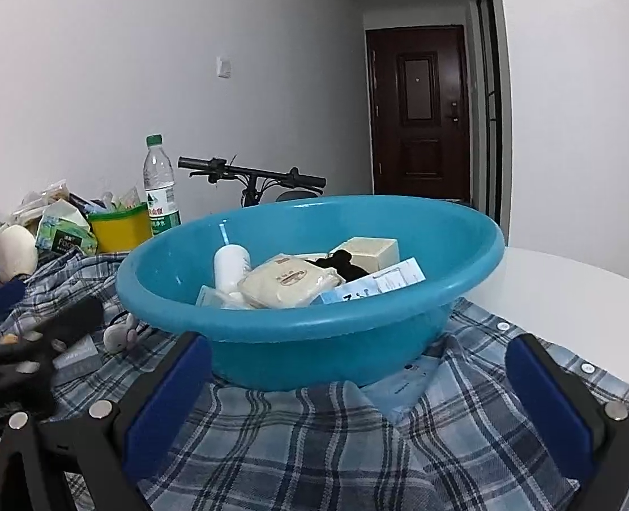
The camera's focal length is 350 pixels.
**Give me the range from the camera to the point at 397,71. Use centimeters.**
364.1 cm

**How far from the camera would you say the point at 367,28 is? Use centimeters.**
356.0 cm

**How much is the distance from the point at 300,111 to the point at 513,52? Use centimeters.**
143.4 cm

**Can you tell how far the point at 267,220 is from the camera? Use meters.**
0.452 m

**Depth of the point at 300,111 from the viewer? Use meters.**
2.201 m

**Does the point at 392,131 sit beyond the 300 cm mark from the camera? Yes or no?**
yes

